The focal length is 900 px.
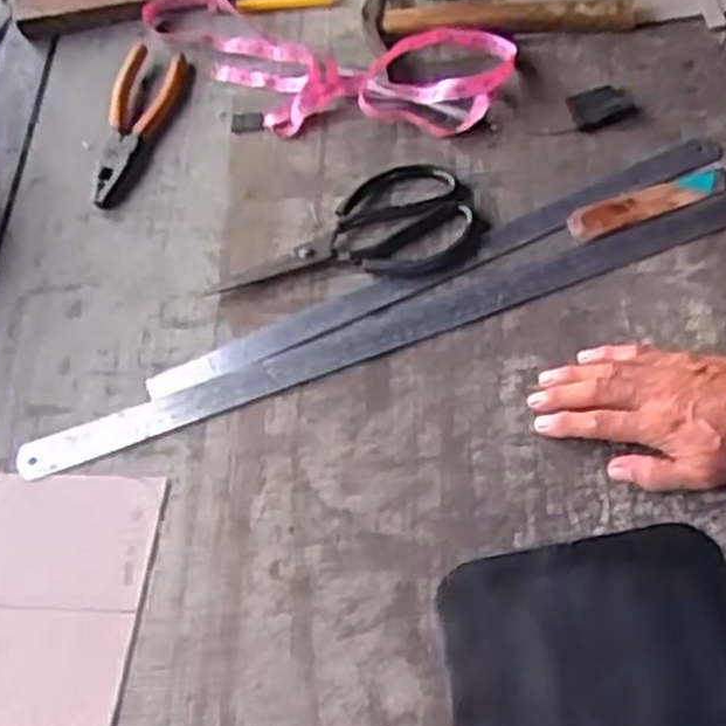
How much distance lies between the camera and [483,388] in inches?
25.62

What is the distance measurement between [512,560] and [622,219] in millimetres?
290

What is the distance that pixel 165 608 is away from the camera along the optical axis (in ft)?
2.009

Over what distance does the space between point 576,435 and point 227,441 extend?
0.250m

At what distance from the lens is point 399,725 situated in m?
0.544

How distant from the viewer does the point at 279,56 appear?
851 mm

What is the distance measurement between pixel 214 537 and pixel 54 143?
41.2 cm

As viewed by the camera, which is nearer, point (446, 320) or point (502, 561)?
point (502, 561)

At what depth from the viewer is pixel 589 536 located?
58.0 cm

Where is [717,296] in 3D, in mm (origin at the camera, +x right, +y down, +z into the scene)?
(267, -50, 653)

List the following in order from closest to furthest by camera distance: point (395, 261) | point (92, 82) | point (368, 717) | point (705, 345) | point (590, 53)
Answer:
point (368, 717) < point (705, 345) < point (395, 261) < point (590, 53) < point (92, 82)

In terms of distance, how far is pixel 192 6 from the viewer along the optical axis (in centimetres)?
89.4

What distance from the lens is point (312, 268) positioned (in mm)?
726

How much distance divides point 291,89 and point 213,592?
0.452m

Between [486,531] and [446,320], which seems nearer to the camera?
[486,531]

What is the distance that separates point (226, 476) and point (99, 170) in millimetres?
315

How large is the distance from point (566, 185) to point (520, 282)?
0.349 feet

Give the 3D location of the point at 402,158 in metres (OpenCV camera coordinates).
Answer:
(0.038, -0.172, 0.782)

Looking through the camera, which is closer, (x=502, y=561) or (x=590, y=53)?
(x=502, y=561)

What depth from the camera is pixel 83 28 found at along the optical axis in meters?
0.915

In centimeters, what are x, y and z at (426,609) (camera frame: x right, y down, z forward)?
(4.3, 16.1, 57.7)

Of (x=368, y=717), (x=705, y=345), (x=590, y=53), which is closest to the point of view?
(x=368, y=717)

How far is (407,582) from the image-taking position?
1.928 ft
